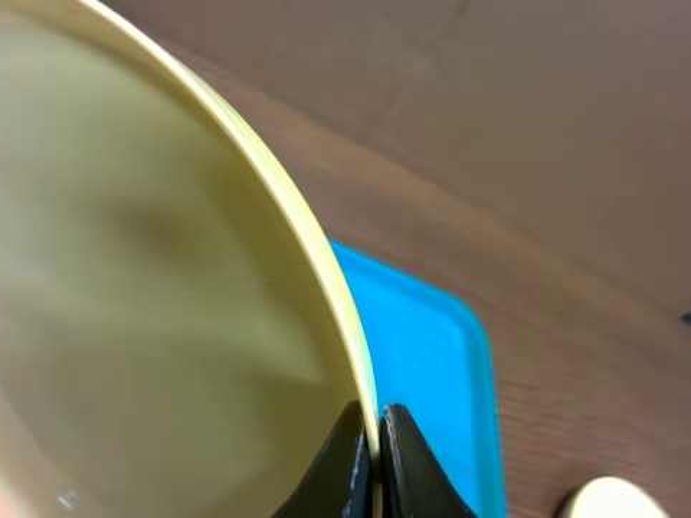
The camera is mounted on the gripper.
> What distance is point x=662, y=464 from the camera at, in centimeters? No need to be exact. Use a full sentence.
Point x=662, y=464 is at a depth of 52cm.
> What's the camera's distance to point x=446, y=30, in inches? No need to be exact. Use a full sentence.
The depth of point x=446, y=30 is 19in.
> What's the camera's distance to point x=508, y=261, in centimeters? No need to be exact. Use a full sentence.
The estimated depth of point x=508, y=261 from the camera is 60cm.
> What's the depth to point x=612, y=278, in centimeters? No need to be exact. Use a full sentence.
The z-distance from the camera to point x=612, y=278 is 72cm.
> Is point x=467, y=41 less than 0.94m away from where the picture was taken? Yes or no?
Yes.
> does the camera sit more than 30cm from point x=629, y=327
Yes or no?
Yes.
